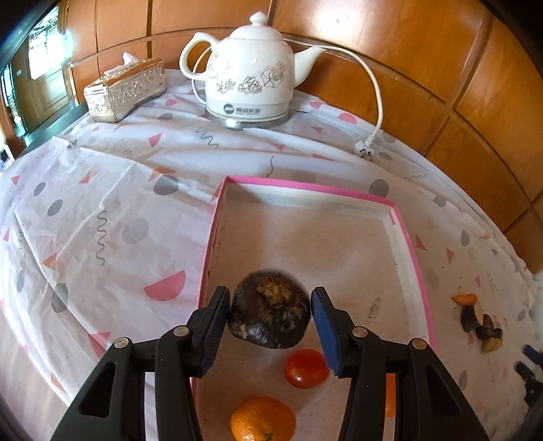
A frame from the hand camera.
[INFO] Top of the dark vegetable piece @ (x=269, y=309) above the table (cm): 6.1
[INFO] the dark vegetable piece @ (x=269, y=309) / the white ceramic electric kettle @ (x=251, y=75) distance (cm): 28.9
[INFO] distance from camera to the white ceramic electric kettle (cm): 22.5
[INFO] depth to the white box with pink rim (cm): 19.8
